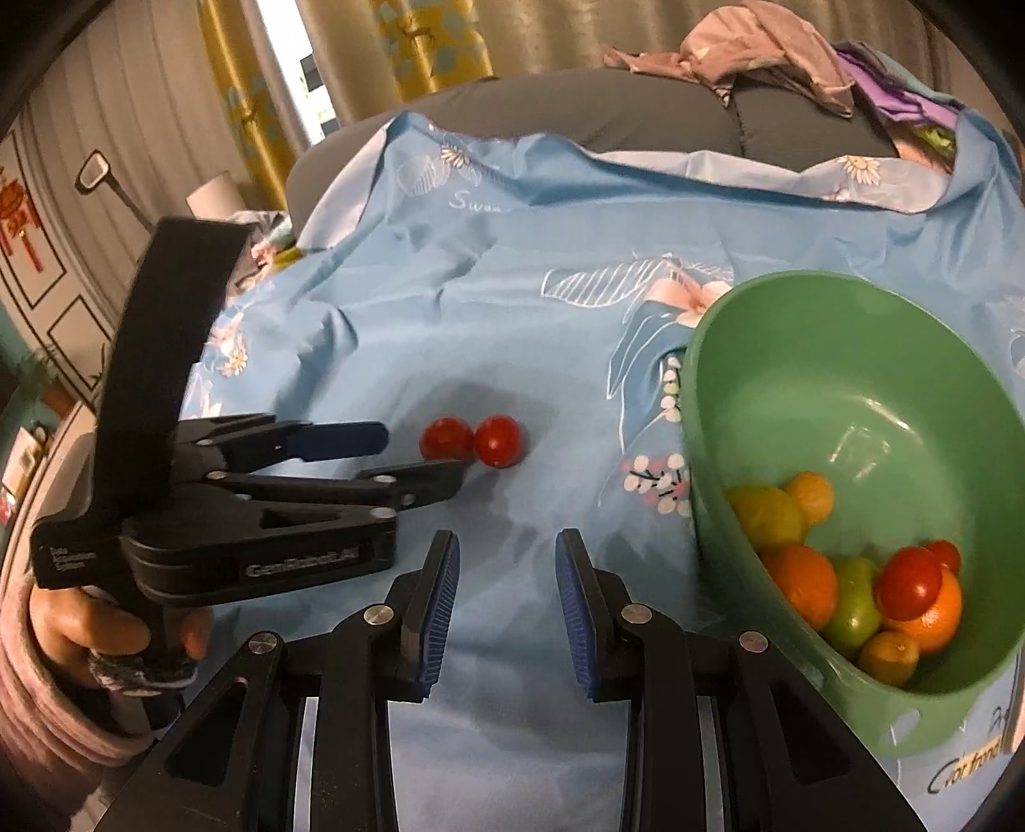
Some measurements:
(1) Tell me how wide the red tomato located at <500, 437> is.
1. 3.8 cm
2. 2.5 cm
Solution: 2. 2.5 cm
(2) Give me the direct distance from the green bowl located at <809, 371> to the blue cloth located at <539, 281>.
1. 19.8 cm
2. 4.4 cm
3. 42.1 cm
4. 9.3 cm
Solution: 1. 19.8 cm
(3) Distance of the green bowl from the lens?
1. 17.5 cm
2. 8.4 cm
Solution: 1. 17.5 cm
(4) How far back from the lens is the red tomato located at <500, 437>?
1. 20.7 cm
2. 5.9 cm
3. 11.1 cm
Solution: 1. 20.7 cm
